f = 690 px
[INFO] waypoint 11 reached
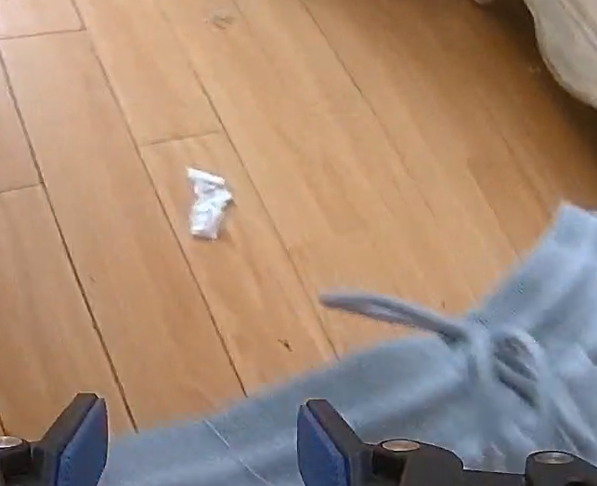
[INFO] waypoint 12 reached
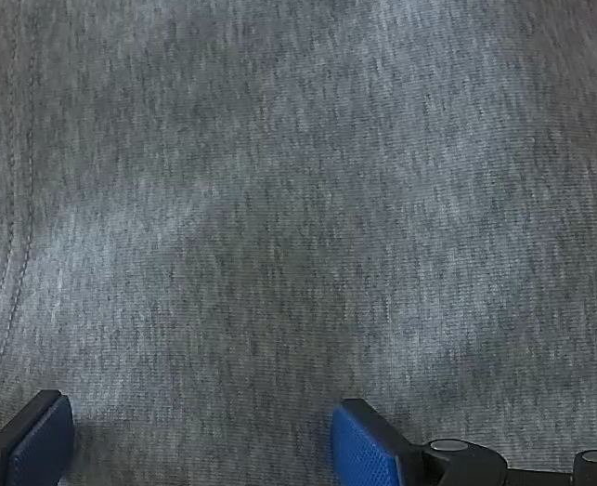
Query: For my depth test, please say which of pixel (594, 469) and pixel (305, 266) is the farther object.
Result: Pixel (305, 266).
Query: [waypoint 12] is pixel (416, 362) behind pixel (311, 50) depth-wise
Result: No.
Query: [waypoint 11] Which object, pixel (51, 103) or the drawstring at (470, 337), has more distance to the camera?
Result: Pixel (51, 103).
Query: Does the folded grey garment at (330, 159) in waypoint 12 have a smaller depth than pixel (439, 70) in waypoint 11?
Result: Yes.
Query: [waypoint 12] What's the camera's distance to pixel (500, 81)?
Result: 16.4 cm.
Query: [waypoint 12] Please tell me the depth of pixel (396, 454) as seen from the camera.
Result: 10.7 cm.
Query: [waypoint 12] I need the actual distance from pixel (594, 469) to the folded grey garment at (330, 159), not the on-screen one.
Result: 10.2 cm.
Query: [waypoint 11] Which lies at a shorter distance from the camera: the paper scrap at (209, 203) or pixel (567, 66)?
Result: The paper scrap at (209, 203).
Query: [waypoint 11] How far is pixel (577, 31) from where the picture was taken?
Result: 109.5 cm.
